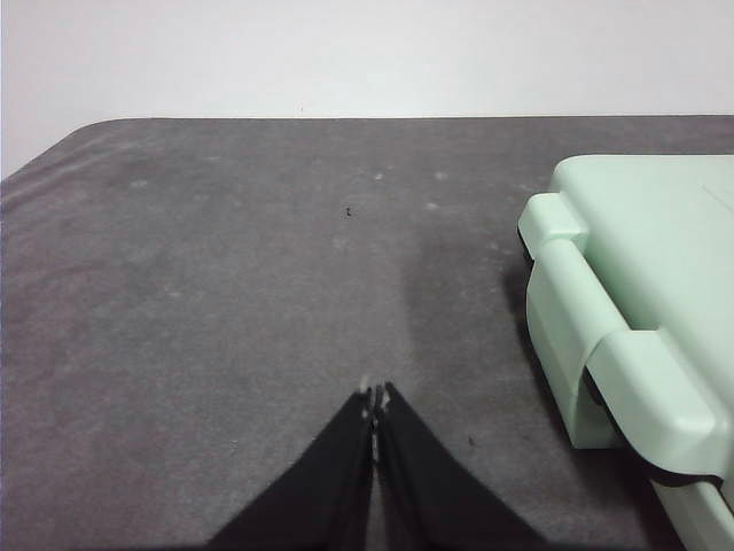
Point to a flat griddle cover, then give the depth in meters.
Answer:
(654, 288), 0.215 meters

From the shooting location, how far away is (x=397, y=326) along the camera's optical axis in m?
0.327

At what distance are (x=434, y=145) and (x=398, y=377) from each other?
371 millimetres

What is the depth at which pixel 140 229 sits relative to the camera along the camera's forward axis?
0.434m

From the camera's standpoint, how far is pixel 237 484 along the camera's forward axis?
0.774 feet

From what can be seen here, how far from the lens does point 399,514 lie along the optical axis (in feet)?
0.313

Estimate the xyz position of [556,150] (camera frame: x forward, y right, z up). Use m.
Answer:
(0.579, 0.201, 0.139)

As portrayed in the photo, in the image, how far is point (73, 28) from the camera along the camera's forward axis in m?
0.615

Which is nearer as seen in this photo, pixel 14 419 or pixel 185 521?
pixel 185 521

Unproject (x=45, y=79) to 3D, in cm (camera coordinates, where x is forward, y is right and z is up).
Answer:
(64.6, -40.9, 24.3)

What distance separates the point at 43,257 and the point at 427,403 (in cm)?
31.5

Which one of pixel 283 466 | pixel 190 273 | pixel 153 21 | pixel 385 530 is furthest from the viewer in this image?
pixel 153 21

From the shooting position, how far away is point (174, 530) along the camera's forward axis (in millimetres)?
218

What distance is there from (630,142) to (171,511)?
0.590 meters

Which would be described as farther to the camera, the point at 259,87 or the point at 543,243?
the point at 259,87

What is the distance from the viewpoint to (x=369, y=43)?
632 millimetres

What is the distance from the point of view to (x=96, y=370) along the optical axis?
29.6 cm

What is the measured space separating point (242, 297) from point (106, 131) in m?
0.424
